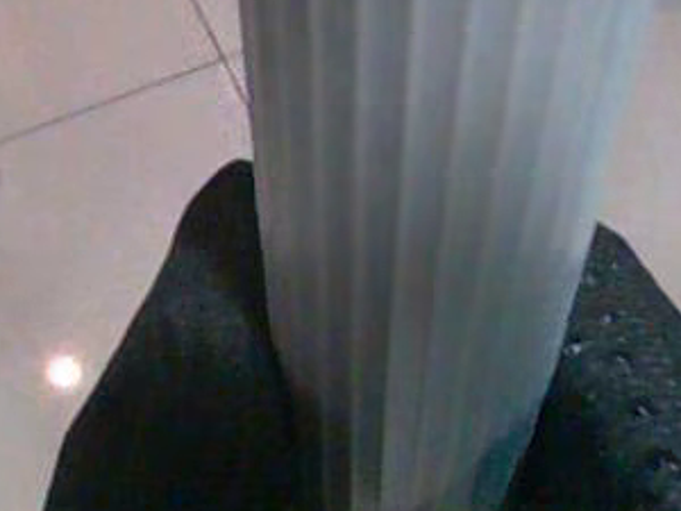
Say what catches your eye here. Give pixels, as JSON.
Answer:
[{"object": "ribbed handle", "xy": [450, 28]}]

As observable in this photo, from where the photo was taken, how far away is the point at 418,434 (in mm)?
68

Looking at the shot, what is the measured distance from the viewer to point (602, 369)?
6.7cm

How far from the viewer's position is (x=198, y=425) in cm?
6.3

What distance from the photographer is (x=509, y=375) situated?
65 mm

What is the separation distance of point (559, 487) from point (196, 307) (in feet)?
0.097

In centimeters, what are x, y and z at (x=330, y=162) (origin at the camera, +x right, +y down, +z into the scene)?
(-0.1, -0.6, 5.5)

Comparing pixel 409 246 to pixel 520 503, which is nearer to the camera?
pixel 409 246

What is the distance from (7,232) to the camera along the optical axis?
3.011ft

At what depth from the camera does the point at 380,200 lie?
55 mm

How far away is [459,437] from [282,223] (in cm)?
2.1

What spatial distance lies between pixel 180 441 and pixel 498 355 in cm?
2.2

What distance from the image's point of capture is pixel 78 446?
6.4cm

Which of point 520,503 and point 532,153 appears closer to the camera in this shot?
point 532,153

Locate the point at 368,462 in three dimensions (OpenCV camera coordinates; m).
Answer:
(0.002, 0.015, 0.071)

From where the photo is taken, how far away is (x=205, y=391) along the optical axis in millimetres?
65

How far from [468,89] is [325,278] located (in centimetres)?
1.6

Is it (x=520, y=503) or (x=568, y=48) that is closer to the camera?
(x=568, y=48)
